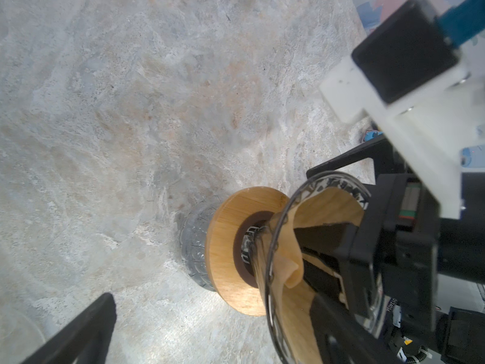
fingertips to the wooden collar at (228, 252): 6.8 centimetres
